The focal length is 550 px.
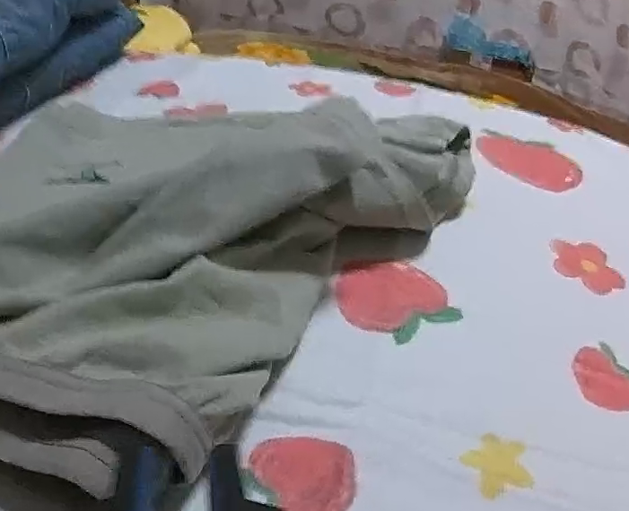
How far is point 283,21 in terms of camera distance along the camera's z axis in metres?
2.166

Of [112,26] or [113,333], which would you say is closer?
[113,333]

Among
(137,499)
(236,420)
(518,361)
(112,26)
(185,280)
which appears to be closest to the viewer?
(137,499)

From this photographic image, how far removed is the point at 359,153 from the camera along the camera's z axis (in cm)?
23.1

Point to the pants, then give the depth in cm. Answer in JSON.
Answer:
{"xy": [91, 282], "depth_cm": 18.5}

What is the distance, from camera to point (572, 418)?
0.627 feet

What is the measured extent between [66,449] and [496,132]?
36.5 cm

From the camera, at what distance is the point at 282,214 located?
0.226 m

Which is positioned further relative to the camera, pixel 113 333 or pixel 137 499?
pixel 113 333

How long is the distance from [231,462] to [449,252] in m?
0.182

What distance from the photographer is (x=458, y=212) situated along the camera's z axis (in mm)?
296

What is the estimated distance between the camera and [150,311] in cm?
18.1

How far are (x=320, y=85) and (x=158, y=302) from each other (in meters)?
0.304

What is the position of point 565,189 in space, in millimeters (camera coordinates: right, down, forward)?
(166, -46, 341)

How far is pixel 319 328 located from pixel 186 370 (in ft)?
0.202

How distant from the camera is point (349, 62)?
1.383 meters

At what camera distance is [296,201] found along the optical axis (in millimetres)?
214

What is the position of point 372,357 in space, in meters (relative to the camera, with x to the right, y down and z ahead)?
(0.022, 0.036, 0.203)
